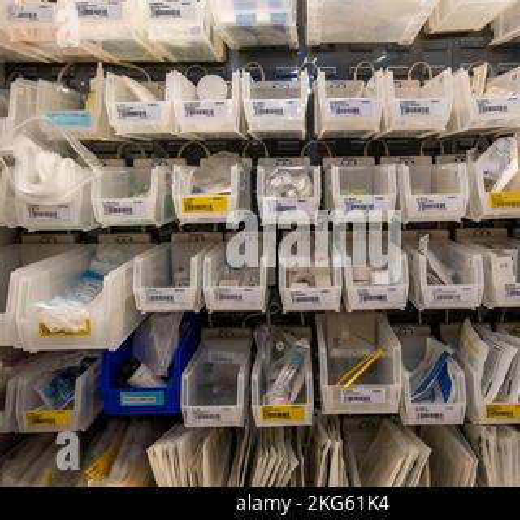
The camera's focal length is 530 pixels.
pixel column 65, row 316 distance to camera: 0.747 m.
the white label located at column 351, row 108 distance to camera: 0.787 m.
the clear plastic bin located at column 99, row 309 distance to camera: 0.758 m.
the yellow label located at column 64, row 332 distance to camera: 0.752 m.
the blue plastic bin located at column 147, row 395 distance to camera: 0.822 m.
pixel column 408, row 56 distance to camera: 0.965 m.
